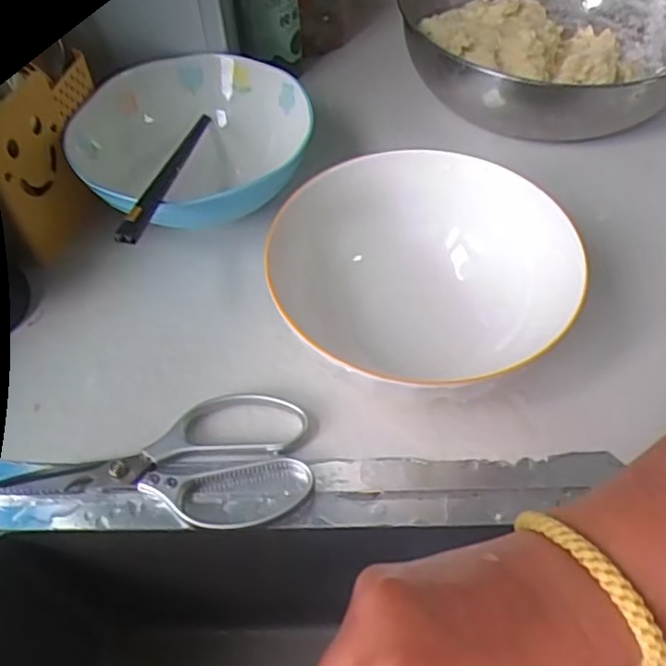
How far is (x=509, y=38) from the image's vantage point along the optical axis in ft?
2.08

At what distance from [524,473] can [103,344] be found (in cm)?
32.0

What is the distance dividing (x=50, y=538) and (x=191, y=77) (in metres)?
0.41

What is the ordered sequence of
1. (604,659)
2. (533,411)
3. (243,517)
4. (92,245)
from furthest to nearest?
(92,245) > (533,411) > (243,517) > (604,659)

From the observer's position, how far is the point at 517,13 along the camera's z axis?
65.7 centimetres

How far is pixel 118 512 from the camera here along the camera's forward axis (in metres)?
0.42

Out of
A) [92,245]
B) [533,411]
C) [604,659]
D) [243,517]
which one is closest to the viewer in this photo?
[604,659]

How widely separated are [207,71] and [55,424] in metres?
0.34

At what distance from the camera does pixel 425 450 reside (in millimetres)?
434

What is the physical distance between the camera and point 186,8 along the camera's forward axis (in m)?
0.56

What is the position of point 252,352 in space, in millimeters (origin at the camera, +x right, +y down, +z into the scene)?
(-59, 15, 482)

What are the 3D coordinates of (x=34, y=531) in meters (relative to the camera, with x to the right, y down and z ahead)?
(-0.188, 0.125, 0.409)

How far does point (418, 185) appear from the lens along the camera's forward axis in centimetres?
47.2

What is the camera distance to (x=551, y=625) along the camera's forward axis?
20.0 centimetres

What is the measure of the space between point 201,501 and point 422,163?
283 mm

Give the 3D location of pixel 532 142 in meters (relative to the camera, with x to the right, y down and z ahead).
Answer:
(0.188, -0.179, 0.612)

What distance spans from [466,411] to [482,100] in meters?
0.31

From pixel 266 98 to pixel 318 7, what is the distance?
0.24 m

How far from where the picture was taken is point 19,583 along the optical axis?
1.699 ft

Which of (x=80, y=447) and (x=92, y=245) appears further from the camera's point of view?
(x=92, y=245)

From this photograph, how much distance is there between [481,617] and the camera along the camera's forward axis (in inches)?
7.80

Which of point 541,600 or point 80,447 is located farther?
point 80,447

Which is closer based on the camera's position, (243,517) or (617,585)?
(617,585)
